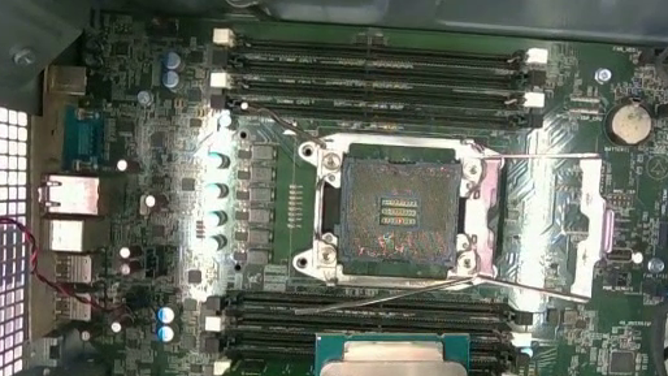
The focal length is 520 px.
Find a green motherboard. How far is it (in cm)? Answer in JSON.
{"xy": [300, 173], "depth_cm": 26.1}
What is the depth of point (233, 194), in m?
0.261
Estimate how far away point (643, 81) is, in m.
0.264
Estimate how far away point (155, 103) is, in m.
0.258
